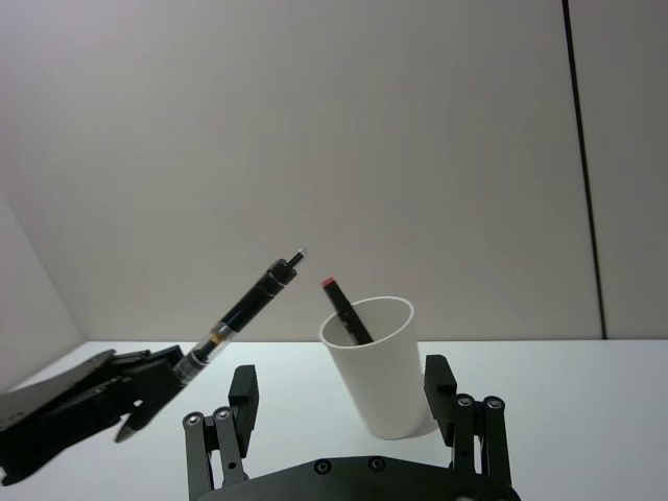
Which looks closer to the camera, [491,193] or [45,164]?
[491,193]

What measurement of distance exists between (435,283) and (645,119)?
25.0cm

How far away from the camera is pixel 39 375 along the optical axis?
0.785 m

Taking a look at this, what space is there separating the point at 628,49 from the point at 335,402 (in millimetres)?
434

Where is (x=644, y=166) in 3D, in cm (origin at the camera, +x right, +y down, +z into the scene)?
(26.8, -7.2, 34.9)

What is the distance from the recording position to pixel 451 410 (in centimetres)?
15.2

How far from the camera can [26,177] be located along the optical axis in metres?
0.761

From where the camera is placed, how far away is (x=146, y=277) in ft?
2.375

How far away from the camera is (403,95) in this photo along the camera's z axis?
41.3 cm

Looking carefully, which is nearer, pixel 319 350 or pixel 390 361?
pixel 390 361

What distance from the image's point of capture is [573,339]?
1.436 feet

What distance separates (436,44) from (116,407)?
15.15 inches

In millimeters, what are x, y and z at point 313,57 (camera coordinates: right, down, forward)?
(-19, -206, 436)

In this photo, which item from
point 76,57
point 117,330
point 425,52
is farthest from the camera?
point 117,330

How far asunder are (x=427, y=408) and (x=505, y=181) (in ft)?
0.769

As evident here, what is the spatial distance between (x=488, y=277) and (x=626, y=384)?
0.156 m

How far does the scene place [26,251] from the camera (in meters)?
0.786

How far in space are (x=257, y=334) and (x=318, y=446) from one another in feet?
0.885

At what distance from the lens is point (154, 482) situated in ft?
1.457

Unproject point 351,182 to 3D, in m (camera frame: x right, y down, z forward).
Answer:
(0.023, -0.080, 0.480)

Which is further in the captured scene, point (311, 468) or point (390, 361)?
point (390, 361)

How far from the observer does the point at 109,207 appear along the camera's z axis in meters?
0.685

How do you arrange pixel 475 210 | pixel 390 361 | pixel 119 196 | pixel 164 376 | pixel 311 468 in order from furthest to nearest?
pixel 119 196 > pixel 475 210 > pixel 390 361 > pixel 164 376 > pixel 311 468
